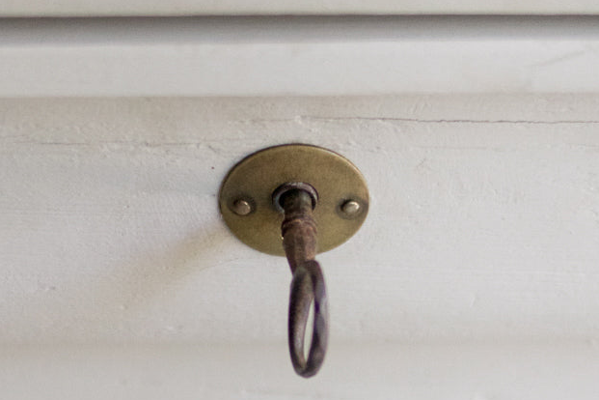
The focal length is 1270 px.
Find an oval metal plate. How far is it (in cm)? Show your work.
Pixel: (291, 170)
Edge pixels: (218, 198), (367, 191)
Size in the image = √((367 − 218)² + (198 − 191)²) = 149 px
Physical size ≈ 3.8 cm
Depth = focal length × physical size ÷ size in the image = 1270 × 3.8 ÷ 149 = 32.4 cm
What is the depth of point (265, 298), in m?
0.35
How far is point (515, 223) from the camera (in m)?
0.34
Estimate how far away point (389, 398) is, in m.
0.38
